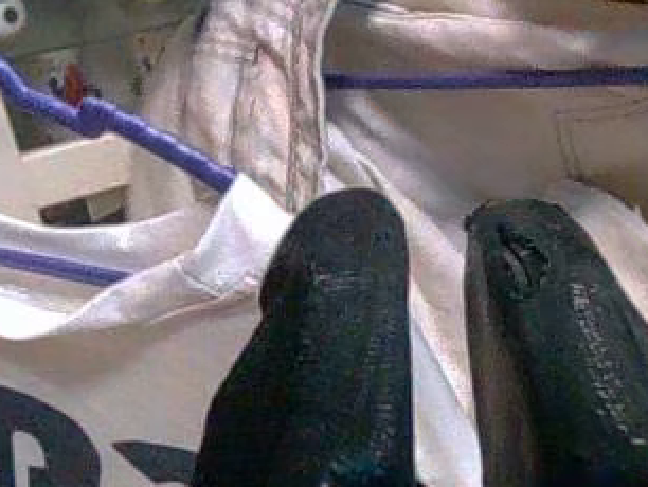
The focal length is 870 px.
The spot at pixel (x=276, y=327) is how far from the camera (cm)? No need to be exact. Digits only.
7

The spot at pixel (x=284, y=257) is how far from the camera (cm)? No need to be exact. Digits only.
9

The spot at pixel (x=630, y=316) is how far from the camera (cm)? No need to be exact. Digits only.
7

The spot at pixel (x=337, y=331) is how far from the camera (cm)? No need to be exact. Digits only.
7

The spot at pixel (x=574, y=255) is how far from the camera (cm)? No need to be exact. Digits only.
8

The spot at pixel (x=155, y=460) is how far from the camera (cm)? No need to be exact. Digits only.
31

